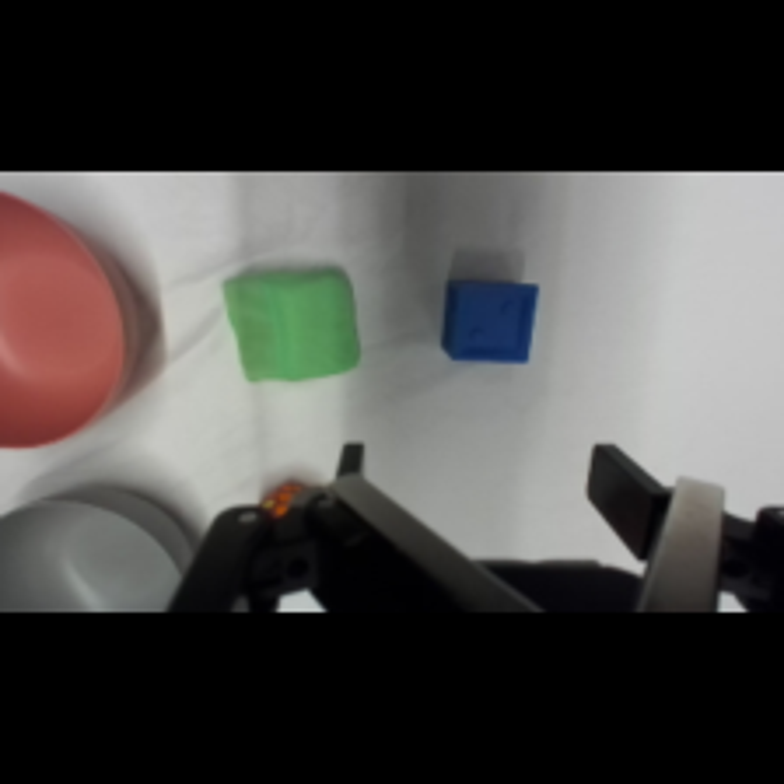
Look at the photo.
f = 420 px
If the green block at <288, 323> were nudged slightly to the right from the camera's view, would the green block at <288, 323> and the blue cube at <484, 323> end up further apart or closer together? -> closer together
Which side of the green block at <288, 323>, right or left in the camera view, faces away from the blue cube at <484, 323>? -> left
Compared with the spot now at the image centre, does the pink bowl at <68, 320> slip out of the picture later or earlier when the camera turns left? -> later
